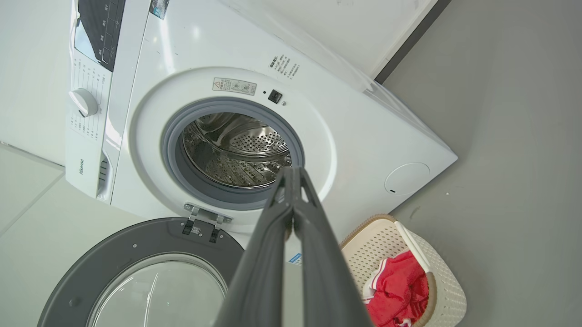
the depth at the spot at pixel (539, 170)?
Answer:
Roughly 41.1 centimeters.
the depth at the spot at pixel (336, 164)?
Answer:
Roughly 53.6 centimeters.
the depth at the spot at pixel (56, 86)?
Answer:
Roughly 97.6 centimeters.
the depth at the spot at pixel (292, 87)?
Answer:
Roughly 42.3 centimeters.
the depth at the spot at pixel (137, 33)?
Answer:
Roughly 36.6 centimeters.
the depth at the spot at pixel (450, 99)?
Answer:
Roughly 65.8 centimeters.
